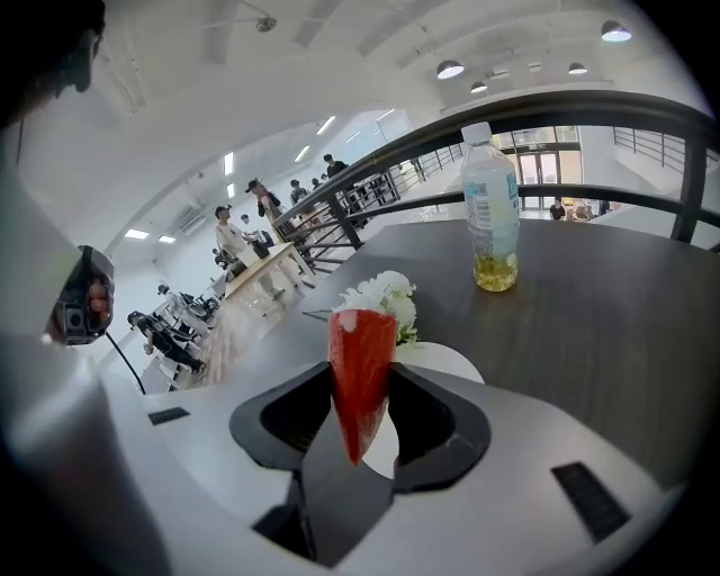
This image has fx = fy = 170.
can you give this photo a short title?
robot gripper at work by a railing
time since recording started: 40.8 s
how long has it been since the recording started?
it's been 40.8 seconds since the recording started.
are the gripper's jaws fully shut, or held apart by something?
held apart, closed on an object
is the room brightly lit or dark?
brightly lit
How much distance lies between the spot @ (x=361, y=378) and point (x=213, y=190), point to point? (Unit: centimeters) Reply in plain English.
It comes to 657.1 centimeters.
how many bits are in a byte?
eight bits
